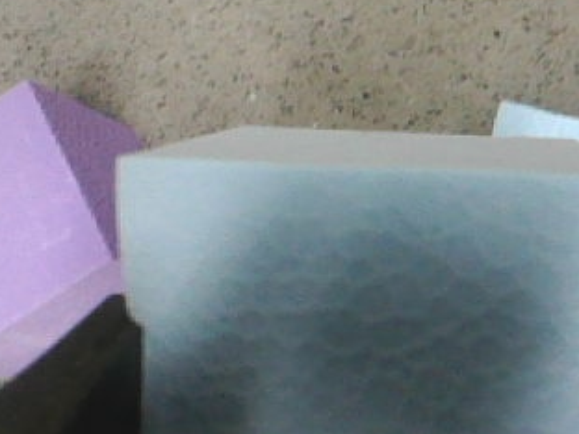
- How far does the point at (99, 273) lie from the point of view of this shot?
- Roughly 24.6 cm.
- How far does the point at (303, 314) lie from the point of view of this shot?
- Roughly 10.2 cm.
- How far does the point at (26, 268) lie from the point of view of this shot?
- Roughly 24.9 cm.
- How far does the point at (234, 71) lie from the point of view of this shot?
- Roughly 30.7 cm.
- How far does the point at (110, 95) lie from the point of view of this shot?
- Roughly 32.1 cm.
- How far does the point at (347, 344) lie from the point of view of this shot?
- Roughly 10.1 cm.
